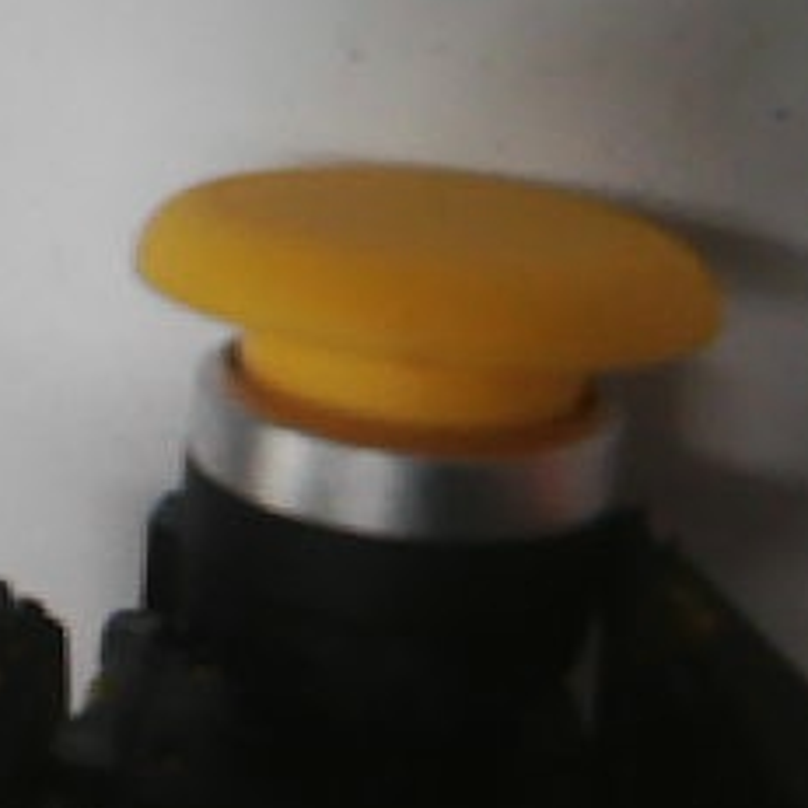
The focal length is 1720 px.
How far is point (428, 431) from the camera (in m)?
0.104
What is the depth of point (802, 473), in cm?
12.4
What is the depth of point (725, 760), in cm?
8.7
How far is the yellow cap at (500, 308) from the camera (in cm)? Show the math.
Physical size ≈ 3.6 cm
Edge pixels: (141, 272), (715, 331)
Size in the image = √((715 - 141)² + (331 - 272)²) = 577 px
Distance from the camera = focal length · physical size / size in the image = 1720 · 3.6 / 577 = 10.7 cm
